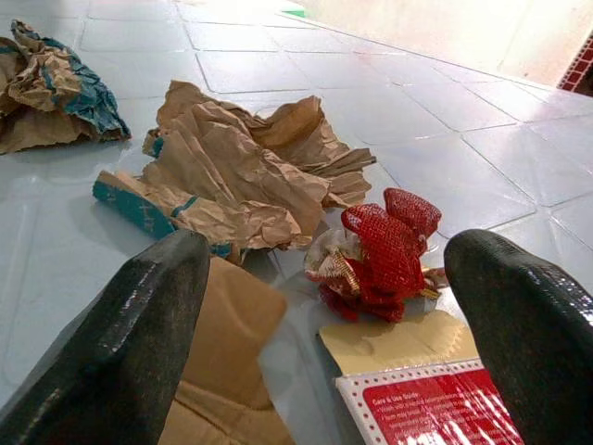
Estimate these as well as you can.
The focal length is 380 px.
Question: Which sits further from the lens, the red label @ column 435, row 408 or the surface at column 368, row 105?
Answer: It would be the surface at column 368, row 105.

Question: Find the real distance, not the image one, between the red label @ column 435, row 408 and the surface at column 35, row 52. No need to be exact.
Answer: That's roughly 12 inches.

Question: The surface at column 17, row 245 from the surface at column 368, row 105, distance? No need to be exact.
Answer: Close to 12 inches.

